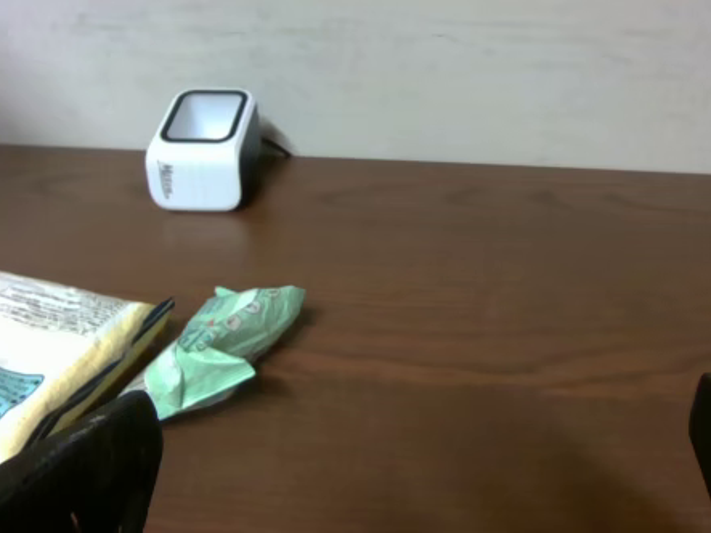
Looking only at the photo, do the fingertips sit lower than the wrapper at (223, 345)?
yes

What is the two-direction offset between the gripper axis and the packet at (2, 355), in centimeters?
left by 22.6; down by 10.2

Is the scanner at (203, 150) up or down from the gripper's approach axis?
down

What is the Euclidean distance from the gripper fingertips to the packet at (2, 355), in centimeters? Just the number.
29.3

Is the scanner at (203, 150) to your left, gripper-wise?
yes

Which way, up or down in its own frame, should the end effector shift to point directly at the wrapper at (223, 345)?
down

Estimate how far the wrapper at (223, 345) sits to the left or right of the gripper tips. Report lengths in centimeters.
left by 10.8

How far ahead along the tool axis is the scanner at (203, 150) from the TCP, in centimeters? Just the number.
38.5

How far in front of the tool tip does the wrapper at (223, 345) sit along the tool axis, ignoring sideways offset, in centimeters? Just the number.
17.0

